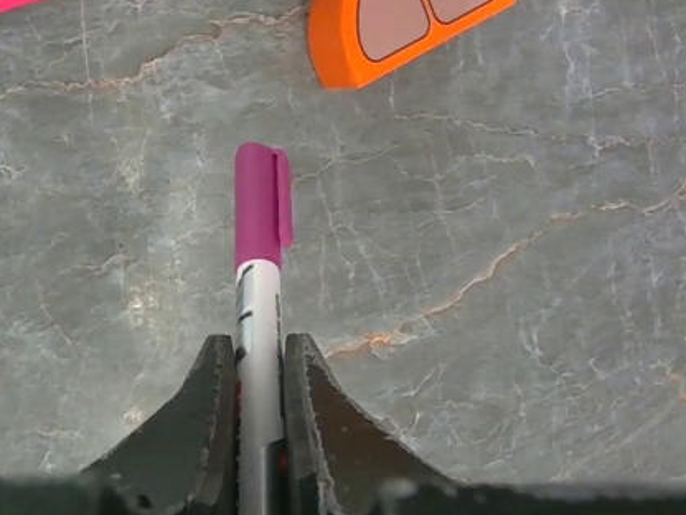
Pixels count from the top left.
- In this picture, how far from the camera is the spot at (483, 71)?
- 11.0 in
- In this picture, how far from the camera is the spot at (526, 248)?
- 12.0 in
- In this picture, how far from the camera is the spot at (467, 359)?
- 12.0 in
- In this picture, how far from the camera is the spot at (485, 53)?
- 10.9 in
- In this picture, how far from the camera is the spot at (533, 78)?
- 11.3 in
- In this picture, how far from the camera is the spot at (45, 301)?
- 9.1 in
